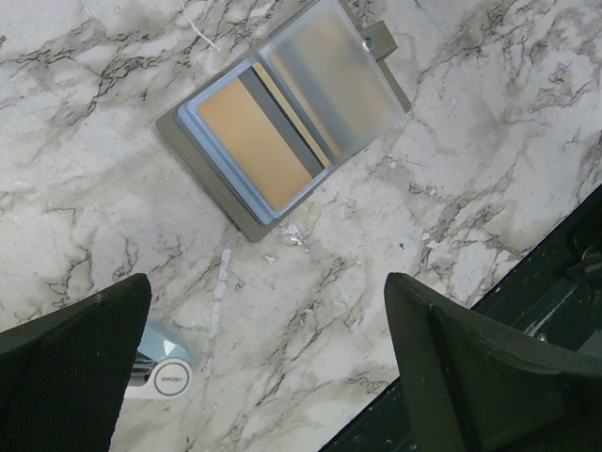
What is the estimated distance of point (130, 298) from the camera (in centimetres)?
12.6

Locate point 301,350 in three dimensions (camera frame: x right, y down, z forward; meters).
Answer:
(0.000, 0.094, 0.307)

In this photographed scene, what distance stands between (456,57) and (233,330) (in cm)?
28.9

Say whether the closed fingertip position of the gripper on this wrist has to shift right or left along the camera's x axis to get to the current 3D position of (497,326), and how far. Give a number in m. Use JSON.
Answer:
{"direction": "right", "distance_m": 0.058}

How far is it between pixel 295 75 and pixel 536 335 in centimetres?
33.5

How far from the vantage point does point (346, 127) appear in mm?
289

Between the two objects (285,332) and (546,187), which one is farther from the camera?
(546,187)

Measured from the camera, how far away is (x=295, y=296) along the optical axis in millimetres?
303

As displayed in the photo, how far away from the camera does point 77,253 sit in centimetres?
24.5

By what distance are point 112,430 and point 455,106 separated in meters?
0.343

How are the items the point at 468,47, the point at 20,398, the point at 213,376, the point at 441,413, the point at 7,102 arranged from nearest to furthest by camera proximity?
the point at 20,398, the point at 441,413, the point at 7,102, the point at 213,376, the point at 468,47

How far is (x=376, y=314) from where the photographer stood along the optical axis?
1.088ft

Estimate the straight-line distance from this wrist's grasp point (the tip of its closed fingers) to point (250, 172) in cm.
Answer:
13.8

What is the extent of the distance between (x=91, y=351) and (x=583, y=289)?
0.472 m

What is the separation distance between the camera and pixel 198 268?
27.4 cm

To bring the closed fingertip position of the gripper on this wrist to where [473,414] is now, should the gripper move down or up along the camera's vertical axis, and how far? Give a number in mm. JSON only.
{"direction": "down", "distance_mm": 18}

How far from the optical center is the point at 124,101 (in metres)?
0.251

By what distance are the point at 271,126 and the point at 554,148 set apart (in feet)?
0.967

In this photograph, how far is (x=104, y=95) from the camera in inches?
9.71

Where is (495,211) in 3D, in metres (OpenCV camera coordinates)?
(0.176, -0.013, 0.376)

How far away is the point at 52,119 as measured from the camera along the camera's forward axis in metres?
0.236

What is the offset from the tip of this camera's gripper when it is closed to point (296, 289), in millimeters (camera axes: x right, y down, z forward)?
(9, 27, 154)

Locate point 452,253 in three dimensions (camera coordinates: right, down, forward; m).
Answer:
(0.132, 0.024, 0.359)

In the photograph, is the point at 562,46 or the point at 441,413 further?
the point at 562,46

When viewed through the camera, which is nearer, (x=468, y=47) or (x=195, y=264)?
(x=195, y=264)

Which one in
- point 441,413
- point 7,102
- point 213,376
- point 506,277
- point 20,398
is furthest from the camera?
point 506,277

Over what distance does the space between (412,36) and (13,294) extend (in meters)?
0.338
